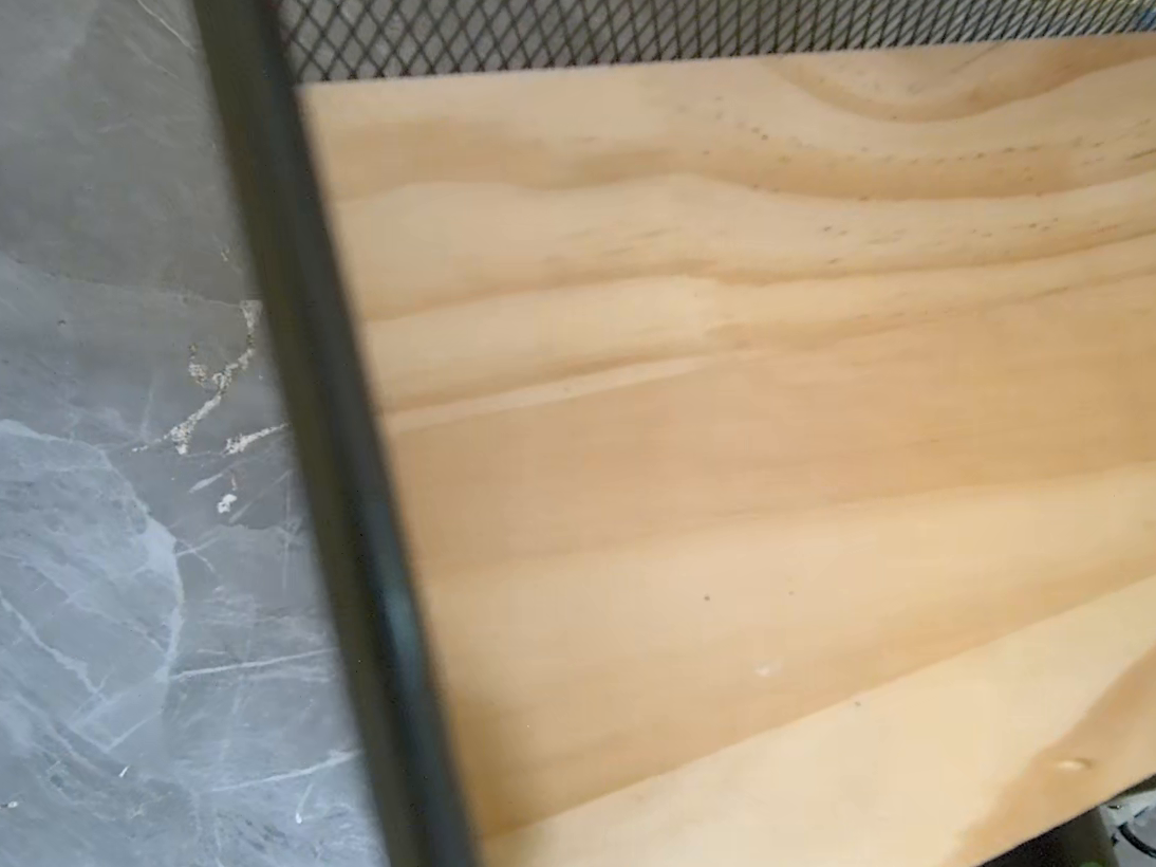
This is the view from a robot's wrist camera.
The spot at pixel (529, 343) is 0.0 centimeters above the work surface.
